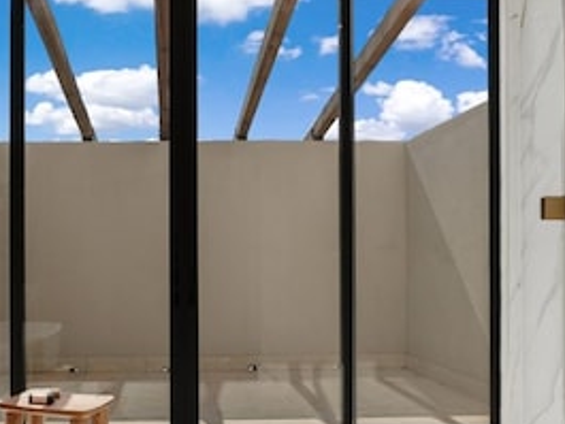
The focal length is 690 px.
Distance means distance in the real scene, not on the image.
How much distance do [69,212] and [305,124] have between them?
1.40 meters

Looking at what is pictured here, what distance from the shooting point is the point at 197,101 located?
3870 mm

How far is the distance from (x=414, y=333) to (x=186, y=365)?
2.48 m

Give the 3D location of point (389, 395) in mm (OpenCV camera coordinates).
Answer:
(241, 428, 1618)

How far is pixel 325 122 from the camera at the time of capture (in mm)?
3177

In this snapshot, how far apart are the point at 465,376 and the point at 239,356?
2598 mm

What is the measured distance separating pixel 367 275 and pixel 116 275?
7.75 ft

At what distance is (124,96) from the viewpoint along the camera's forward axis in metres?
3.83

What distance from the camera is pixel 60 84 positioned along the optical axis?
149 inches

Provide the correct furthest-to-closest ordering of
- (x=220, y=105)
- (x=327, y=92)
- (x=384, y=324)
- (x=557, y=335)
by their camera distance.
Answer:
(x=220, y=105)
(x=327, y=92)
(x=384, y=324)
(x=557, y=335)

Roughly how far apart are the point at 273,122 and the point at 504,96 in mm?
2575

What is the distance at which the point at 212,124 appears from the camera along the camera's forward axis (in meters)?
3.87

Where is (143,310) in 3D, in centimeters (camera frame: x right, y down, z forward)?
(-79, 55, 378)

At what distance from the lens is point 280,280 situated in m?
3.84

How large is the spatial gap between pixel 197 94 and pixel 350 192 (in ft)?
7.31

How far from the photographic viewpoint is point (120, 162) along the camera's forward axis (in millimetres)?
3811

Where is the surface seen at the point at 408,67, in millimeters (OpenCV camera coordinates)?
(250, -295, 1471)

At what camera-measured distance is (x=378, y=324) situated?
1686mm

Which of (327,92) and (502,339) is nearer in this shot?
(502,339)

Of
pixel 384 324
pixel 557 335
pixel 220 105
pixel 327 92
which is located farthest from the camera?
pixel 220 105

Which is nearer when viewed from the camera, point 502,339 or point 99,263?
point 502,339

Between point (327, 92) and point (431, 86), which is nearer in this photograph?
point (431, 86)

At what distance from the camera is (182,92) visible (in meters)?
3.85
